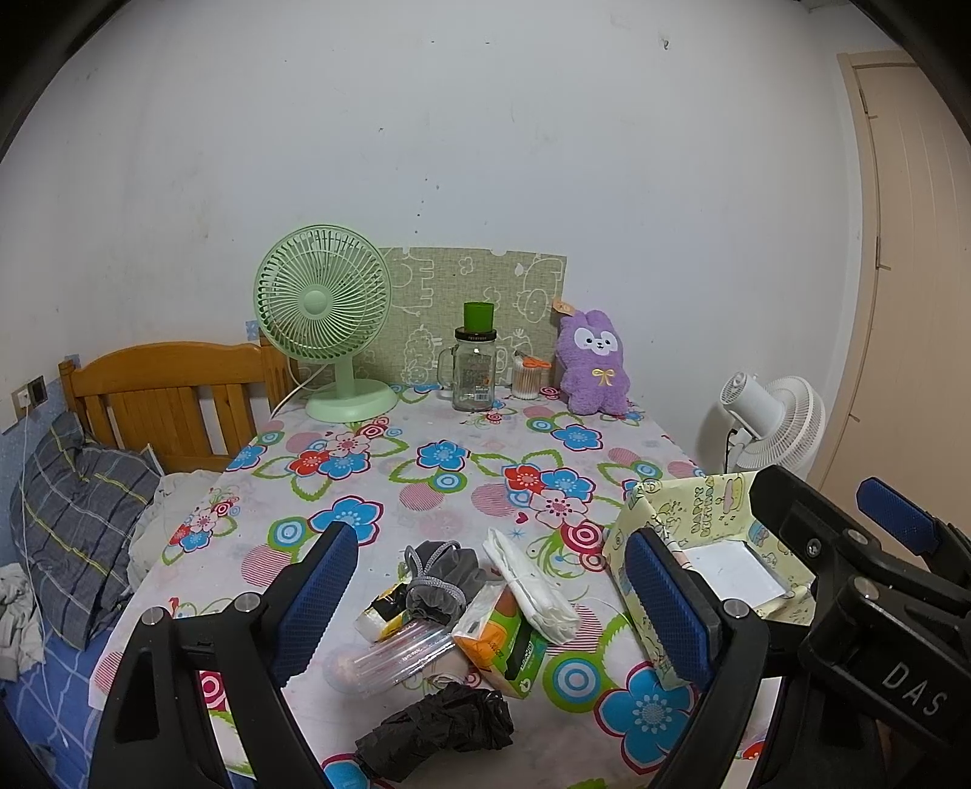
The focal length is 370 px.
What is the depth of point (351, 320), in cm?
50.9
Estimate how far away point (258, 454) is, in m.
0.49
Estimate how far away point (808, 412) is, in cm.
60.9
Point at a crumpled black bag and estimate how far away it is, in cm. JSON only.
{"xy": [439, 726], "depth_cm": 16.3}
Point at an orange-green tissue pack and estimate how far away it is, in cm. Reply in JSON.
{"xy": [500, 638], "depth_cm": 20.8}
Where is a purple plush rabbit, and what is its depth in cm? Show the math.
Location: (593, 363)
Edge pixels: (554, 359), (623, 358)
Size in the image = √((623 − 554)² + (359 − 358)²) = 69 px
Real size ≈ 13.8 cm
Distance from the camera = focal length × real size ÷ size in the image = 370 × 13.8 ÷ 69 = 74.0 cm
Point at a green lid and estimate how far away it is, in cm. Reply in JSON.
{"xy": [479, 318], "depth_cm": 61.7}
